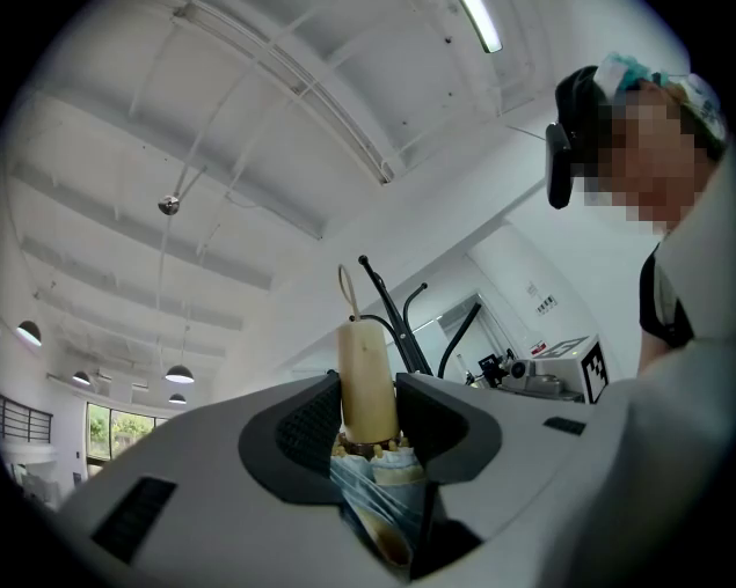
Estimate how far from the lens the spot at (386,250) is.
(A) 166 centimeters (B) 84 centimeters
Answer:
A
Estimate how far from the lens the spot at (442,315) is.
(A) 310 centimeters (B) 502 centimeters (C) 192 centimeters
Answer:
A
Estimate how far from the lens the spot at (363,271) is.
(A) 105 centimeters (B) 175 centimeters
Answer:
B
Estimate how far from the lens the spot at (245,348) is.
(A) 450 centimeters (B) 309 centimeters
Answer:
B
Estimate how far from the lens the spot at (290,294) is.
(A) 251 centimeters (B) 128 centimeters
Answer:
A
